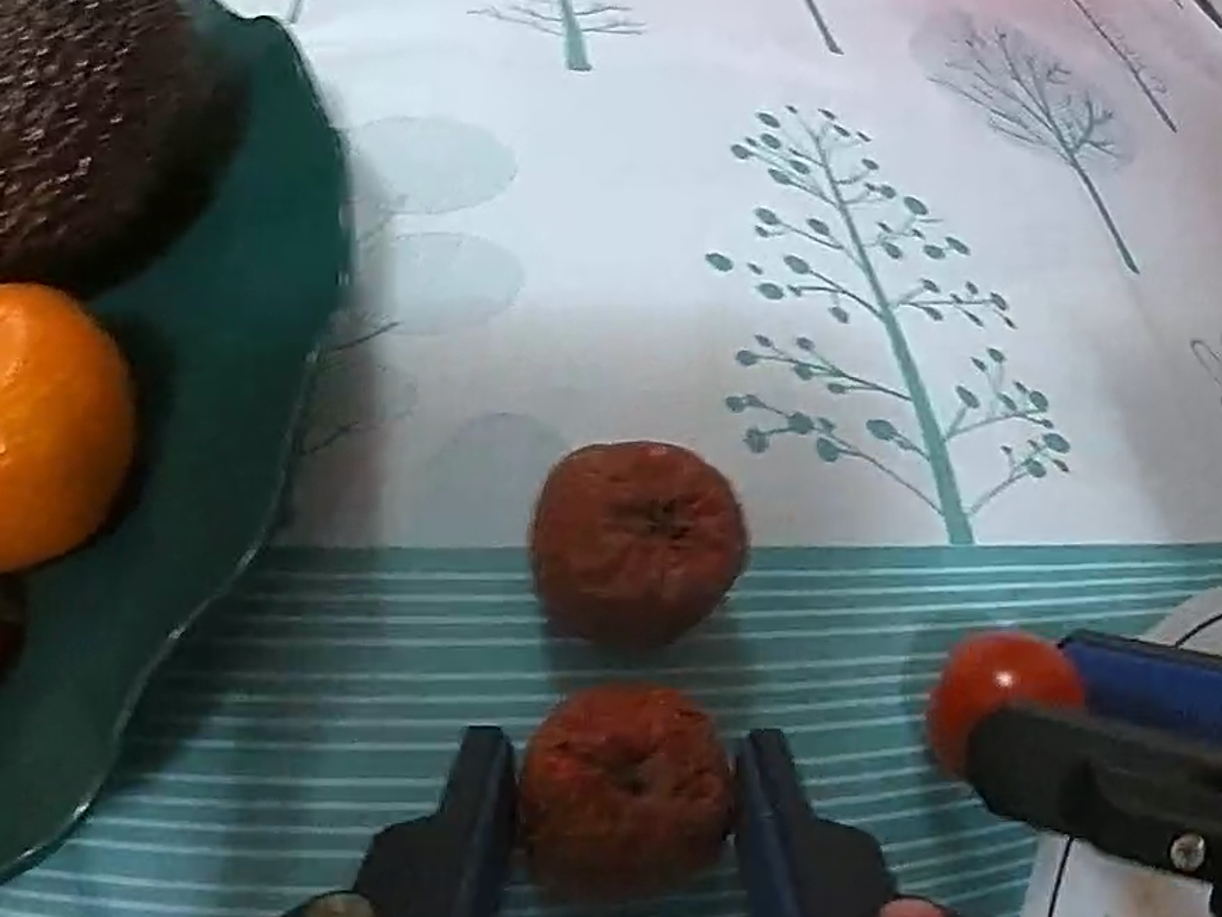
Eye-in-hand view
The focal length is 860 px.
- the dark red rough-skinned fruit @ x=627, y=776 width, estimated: 2.7 cm
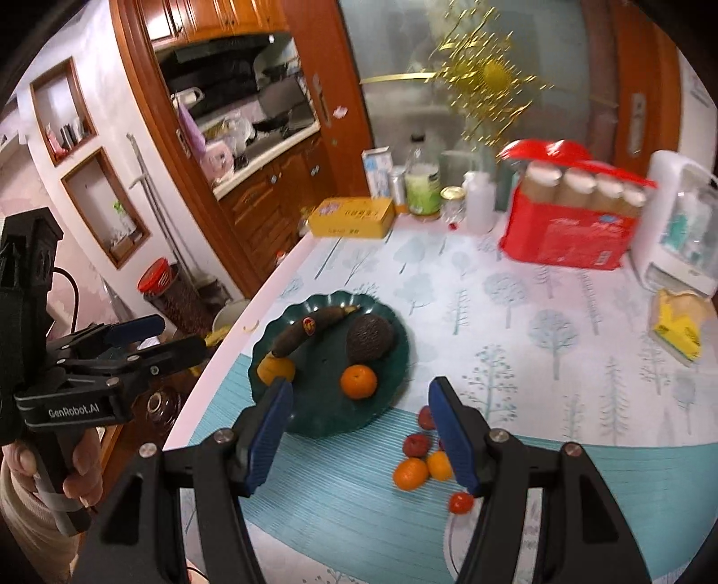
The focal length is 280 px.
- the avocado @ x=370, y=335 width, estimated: 6.2 cm
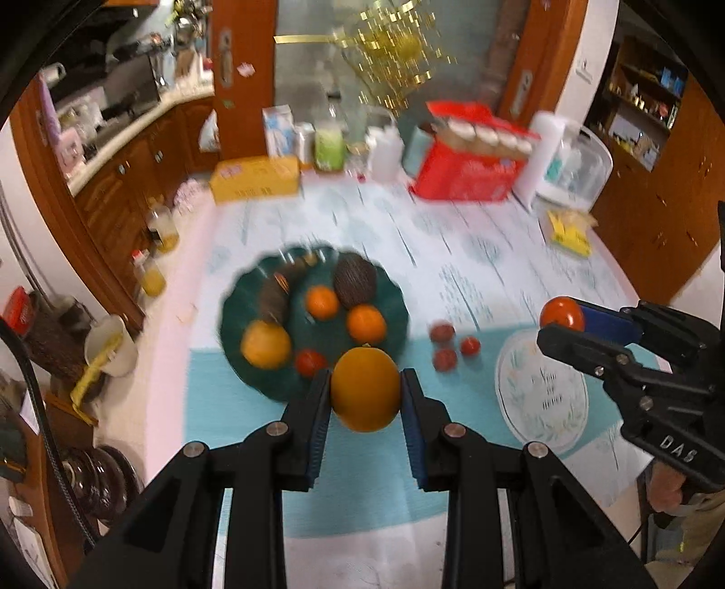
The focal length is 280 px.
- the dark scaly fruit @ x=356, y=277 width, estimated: 5.5 cm
